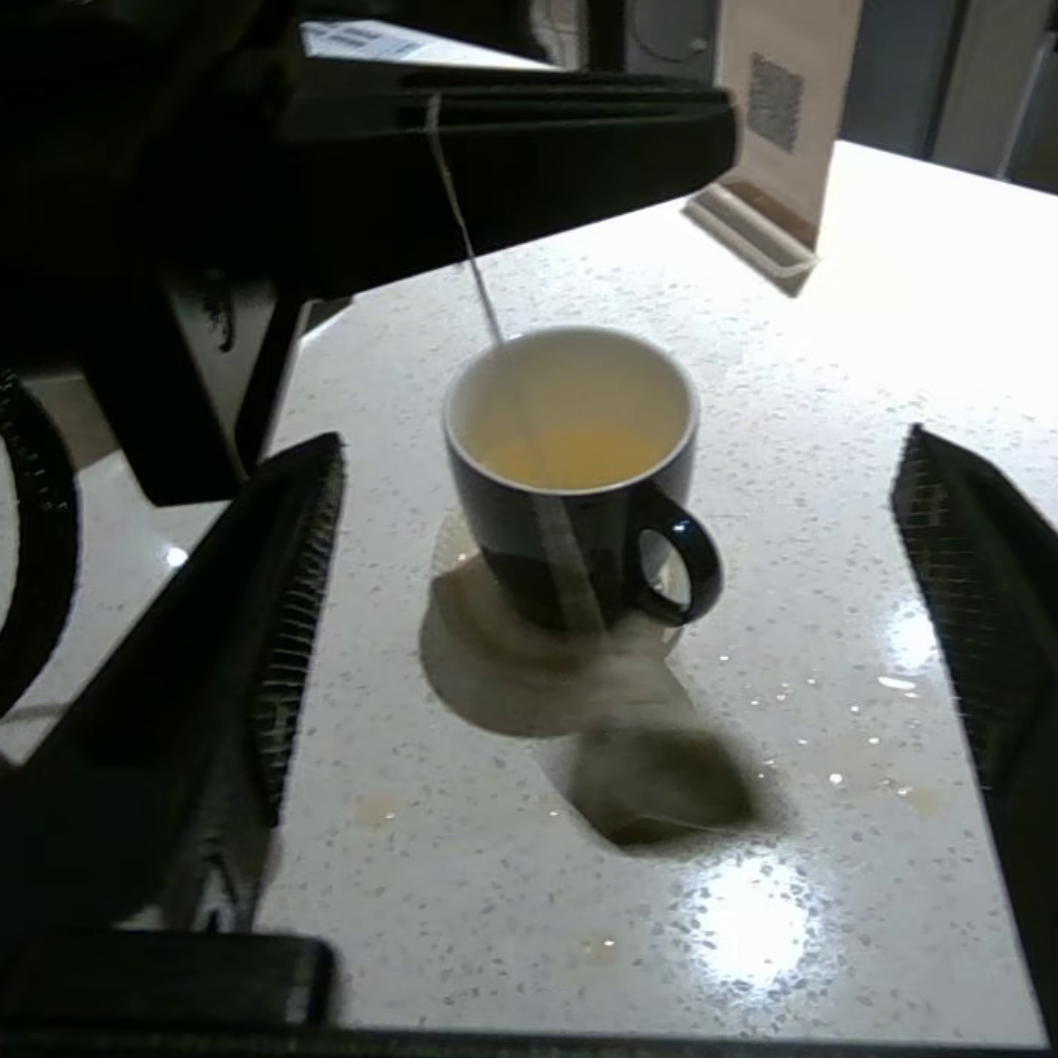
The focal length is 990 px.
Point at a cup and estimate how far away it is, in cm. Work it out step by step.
Position in the image: (572, 405)
Endpoints: (558, 329), (600, 615)
Apparent span = sqrt((600 - 558)^2 + (615 - 329)^2) = 289 px
Real span: about 11.0 cm
Distance from the camera = focal length * real span / apparent span = 990 * 11.0 / 289 = 37.7 cm
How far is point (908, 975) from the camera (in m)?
0.31
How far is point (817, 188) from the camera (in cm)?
52.8
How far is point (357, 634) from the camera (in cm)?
41.6
